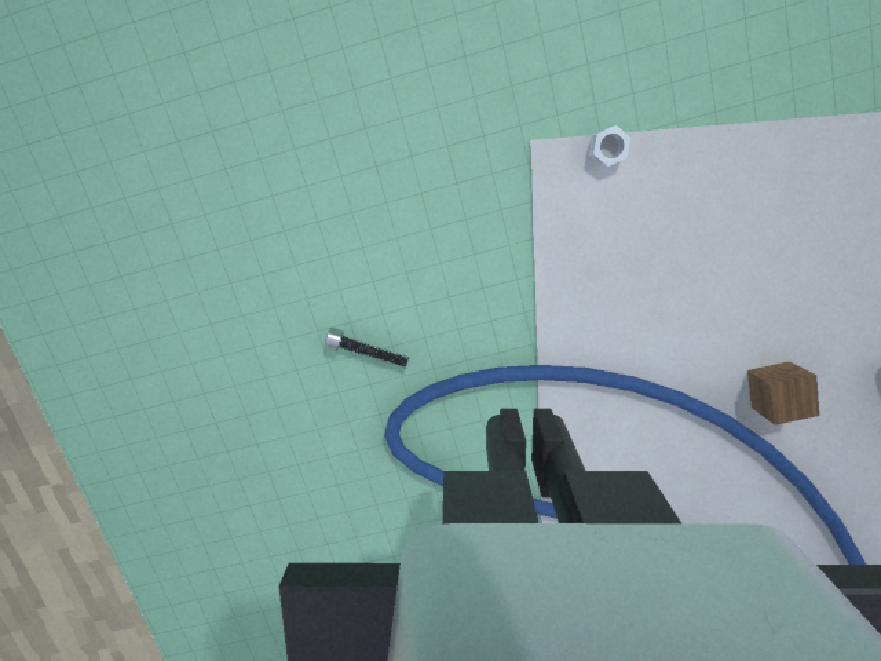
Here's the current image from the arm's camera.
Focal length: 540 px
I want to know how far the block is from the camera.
21.6 cm
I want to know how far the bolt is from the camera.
22.8 cm
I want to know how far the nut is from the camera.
20.4 cm
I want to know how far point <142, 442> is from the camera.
24.8 cm
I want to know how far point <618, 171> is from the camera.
21.2 cm
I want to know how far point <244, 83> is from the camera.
20.8 cm
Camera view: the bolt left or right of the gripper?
left
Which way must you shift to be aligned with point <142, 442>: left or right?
left
